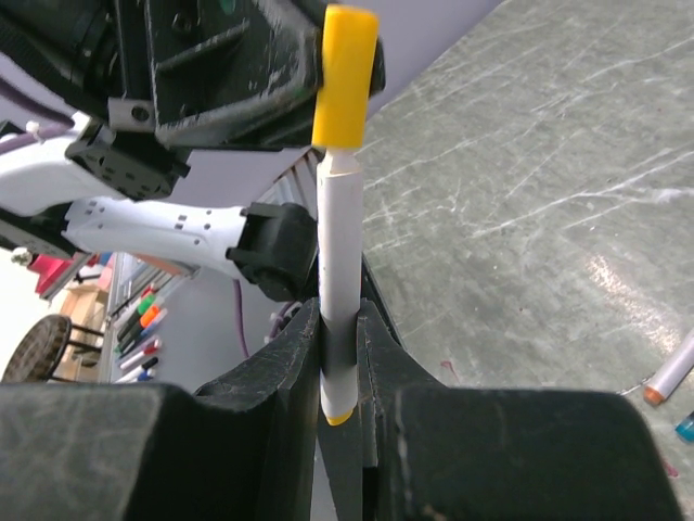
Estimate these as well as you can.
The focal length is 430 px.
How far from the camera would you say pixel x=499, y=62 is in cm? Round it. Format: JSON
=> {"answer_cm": 54}
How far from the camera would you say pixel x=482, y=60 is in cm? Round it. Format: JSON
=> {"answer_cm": 56}
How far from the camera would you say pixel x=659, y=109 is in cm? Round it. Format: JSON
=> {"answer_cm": 38}
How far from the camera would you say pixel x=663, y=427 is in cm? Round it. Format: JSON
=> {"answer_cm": 28}
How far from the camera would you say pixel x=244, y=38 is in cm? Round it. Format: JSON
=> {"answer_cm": 12}
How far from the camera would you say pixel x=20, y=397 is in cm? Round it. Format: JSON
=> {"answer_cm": 3}
